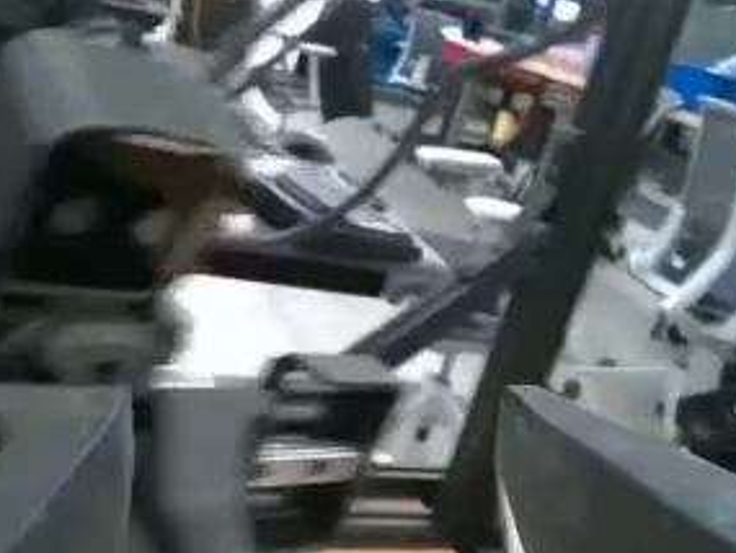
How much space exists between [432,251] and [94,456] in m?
0.87

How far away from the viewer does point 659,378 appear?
3.16 metres

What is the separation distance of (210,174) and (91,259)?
0.03m

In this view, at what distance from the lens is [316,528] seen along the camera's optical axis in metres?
0.23

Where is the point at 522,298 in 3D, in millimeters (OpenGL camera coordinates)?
(91, -13, -531)

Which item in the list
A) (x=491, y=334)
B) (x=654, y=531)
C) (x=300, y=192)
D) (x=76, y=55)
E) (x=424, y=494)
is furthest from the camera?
(x=300, y=192)

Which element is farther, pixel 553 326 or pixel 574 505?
pixel 553 326

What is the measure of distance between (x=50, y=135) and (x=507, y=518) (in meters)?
0.47

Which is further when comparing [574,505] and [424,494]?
[424,494]

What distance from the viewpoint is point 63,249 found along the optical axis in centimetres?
16.8

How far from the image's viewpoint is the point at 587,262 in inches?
20.68

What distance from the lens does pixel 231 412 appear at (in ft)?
0.56

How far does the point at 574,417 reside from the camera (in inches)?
3.84

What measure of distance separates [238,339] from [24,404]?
675mm

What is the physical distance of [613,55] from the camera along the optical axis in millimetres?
494

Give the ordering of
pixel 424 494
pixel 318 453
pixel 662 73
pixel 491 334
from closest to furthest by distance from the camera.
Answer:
pixel 318 453 < pixel 662 73 < pixel 491 334 < pixel 424 494

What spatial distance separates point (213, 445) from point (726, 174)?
2.91m

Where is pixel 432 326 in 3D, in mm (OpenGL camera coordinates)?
(36, -30, -513)

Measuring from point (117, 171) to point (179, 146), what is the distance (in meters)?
0.01

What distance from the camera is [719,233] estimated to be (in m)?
2.83

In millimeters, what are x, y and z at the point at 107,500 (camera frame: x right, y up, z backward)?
(-29, -24, -88)

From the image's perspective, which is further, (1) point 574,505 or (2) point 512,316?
(2) point 512,316

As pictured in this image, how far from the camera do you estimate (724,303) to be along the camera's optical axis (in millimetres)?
2719
